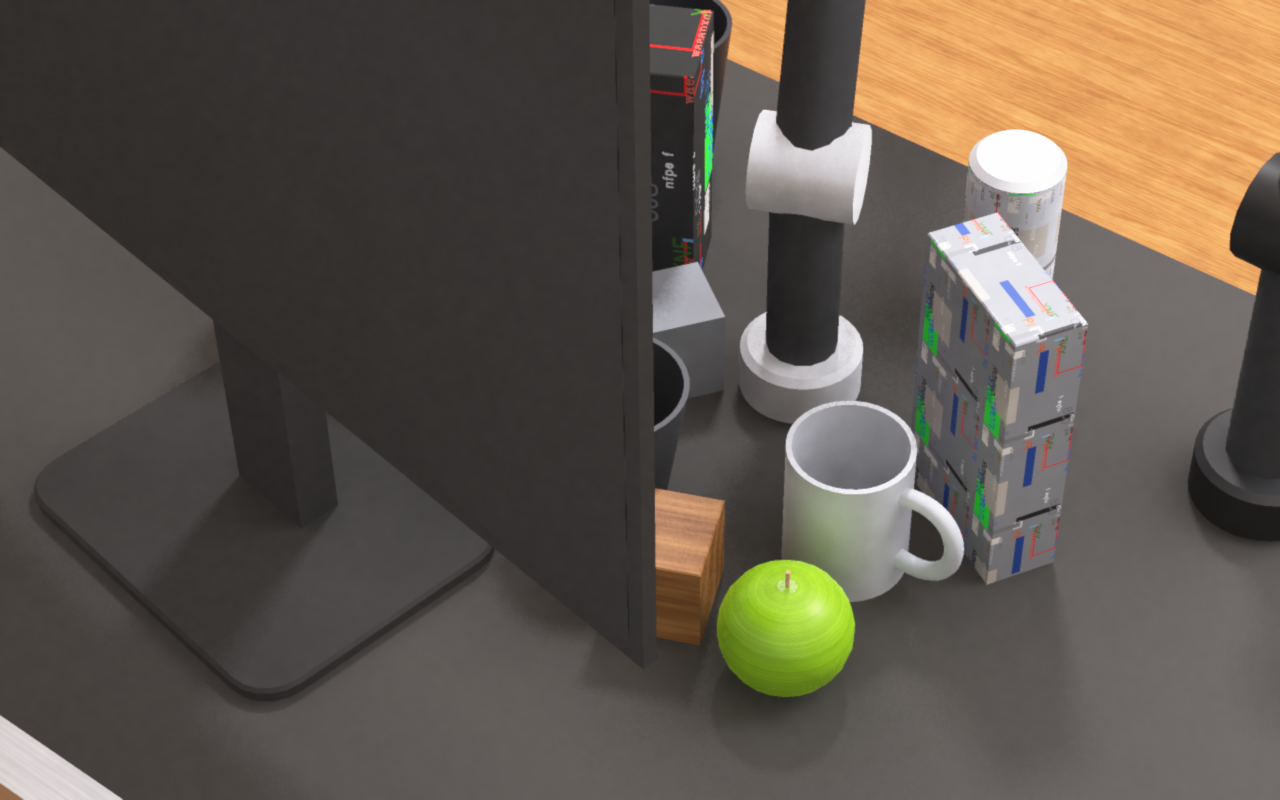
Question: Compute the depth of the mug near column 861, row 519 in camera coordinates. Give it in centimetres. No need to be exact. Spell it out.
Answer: one hundred thirty-four centimetres

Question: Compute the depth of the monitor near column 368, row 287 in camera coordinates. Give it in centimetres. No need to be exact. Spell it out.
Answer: one hundred eighteen centimetres

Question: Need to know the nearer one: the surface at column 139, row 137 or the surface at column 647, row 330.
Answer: the surface at column 647, row 330

